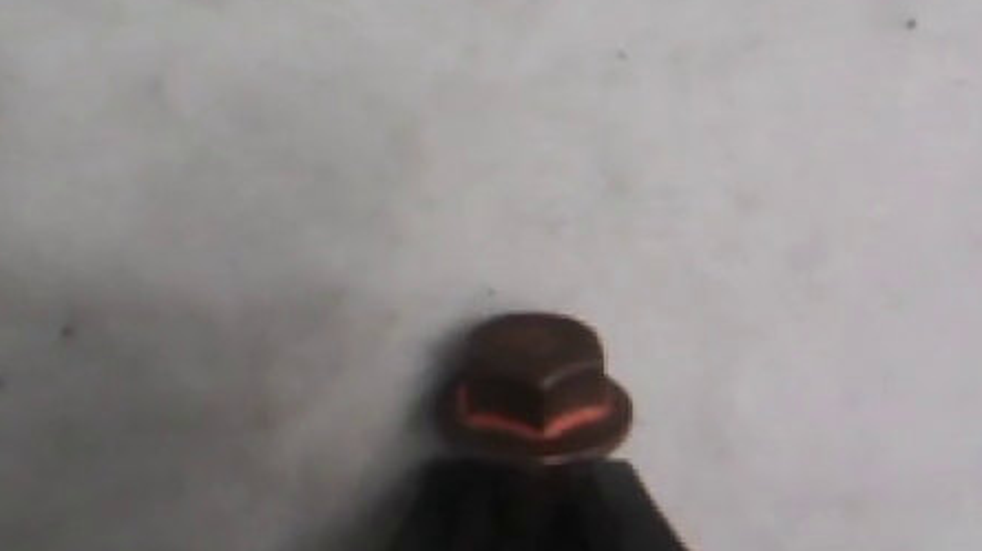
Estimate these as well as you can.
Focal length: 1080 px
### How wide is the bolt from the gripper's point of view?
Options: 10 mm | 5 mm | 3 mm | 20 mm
20 mm

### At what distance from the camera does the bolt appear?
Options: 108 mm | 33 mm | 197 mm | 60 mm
108 mm

